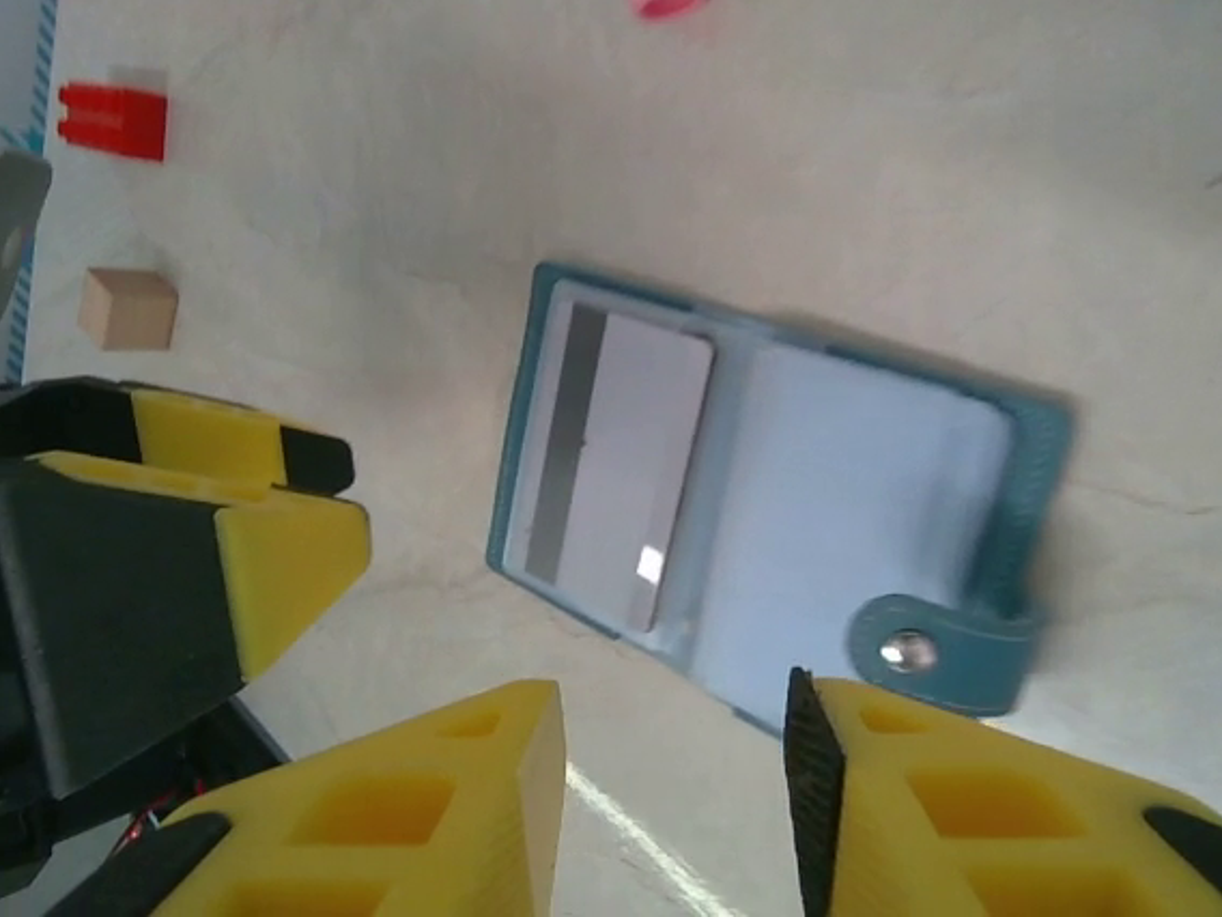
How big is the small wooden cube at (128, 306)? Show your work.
Real span ≈ 3.8 cm
Opposite edges: (128, 270), (128, 349)
Span in the image = 349 − 270 = 79 px
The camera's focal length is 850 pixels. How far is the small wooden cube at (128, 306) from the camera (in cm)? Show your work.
Depth = focal length × real span ÷ span in the image = 850 × 3.8 ÷ 79 = 40.9 cm
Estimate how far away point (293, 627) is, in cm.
17.1
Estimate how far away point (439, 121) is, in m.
0.29
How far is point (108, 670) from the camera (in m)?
0.15
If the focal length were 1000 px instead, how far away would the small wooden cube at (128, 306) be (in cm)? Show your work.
Depth = focal length × real span ÷ span in the image = 1000 × 3.8 ÷ 79 = 48.1 cm
